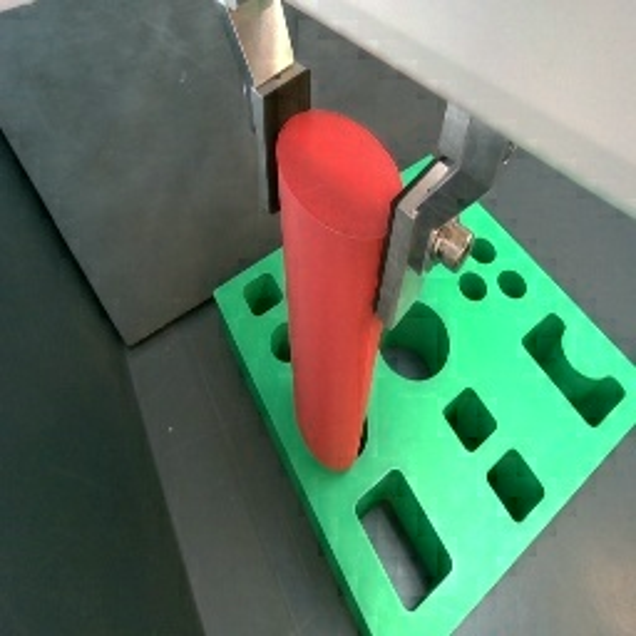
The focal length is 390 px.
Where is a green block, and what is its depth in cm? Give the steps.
Location: (522, 396)
Edges: (292, 475), (601, 332)
Size in the image = √((601 - 292)² + (475 - 332)²) = 340 px
Actual size ≈ 23.8 cm
Distance from the camera = focal length · actual size / size in the image = 390 · 23.8 / 340 = 27.3 cm
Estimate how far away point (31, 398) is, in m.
0.200
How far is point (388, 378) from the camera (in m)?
0.272
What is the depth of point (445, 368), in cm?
27.4
